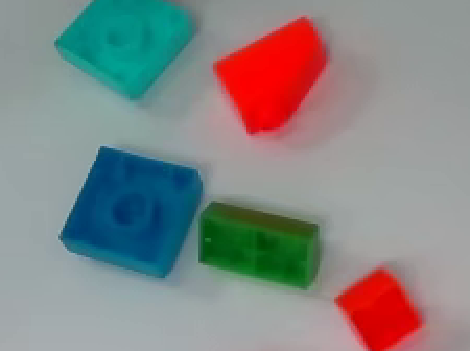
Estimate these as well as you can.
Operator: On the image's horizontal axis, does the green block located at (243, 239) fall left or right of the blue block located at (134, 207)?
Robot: right
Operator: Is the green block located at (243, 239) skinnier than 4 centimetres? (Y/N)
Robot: Y
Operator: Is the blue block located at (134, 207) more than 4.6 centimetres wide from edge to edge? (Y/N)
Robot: N
